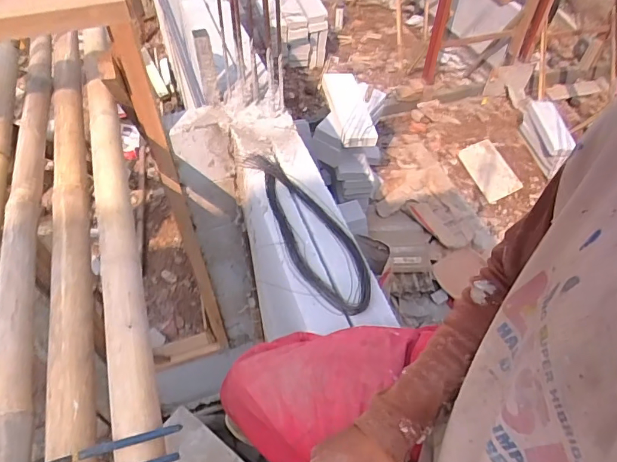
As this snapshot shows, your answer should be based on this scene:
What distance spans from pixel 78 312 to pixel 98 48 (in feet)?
2.614

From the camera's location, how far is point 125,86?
973 mm

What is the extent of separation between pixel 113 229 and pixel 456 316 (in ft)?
1.880

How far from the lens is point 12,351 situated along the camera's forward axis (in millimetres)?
624

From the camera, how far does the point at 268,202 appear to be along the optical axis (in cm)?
92.6

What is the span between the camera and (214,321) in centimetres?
190.3

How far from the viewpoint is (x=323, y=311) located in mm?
796

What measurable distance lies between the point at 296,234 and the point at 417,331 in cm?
32.6

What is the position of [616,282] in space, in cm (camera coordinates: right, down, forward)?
(16.8, 2.8, 24.2)

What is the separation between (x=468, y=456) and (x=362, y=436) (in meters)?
0.099

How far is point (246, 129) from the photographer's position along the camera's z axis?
1099mm

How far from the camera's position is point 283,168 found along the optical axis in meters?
1.021

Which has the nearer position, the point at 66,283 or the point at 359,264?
the point at 66,283

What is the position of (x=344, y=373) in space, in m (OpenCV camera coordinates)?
(0.050, 0.198, 0.615)

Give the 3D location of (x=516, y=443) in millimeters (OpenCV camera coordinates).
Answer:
(149, 153, 318)

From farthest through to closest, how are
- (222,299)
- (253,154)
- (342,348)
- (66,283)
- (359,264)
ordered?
(222,299) → (253,154) → (359,264) → (66,283) → (342,348)

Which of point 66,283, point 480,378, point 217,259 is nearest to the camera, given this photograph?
point 480,378

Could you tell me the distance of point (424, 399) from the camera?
0.422 meters

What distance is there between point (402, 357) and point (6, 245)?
695 millimetres

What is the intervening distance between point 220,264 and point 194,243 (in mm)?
165

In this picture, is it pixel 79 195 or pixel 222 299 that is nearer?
pixel 79 195

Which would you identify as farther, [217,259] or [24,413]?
[217,259]

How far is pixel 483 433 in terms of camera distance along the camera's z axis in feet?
1.301
